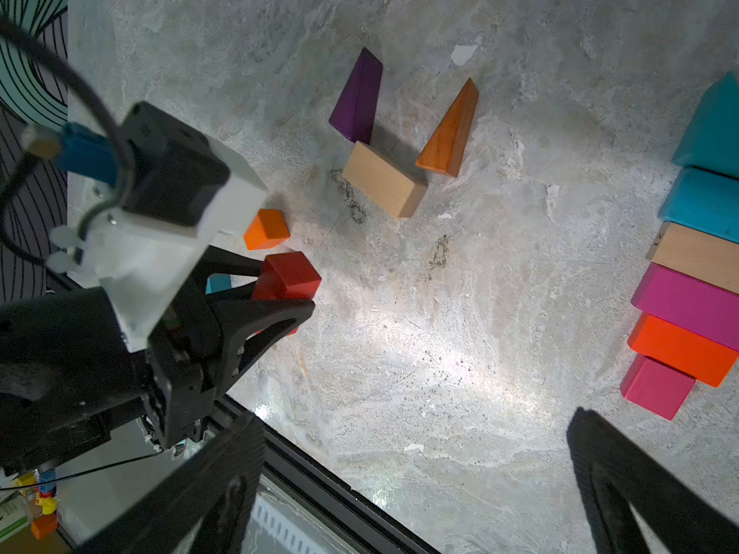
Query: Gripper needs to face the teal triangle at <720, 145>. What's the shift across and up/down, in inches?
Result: For a straight-on approach to the teal triangle at <720, 145>, shift the end effector 6.6 inches to the right and 2.8 inches up.
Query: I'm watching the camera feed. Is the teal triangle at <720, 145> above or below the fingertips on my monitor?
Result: The teal triangle at <720, 145> appears above the fingertips in the image.
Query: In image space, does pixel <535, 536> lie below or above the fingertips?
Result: In the picture, pixel <535, 536> is below the fingertips.
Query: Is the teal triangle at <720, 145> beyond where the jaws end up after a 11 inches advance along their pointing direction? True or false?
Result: false
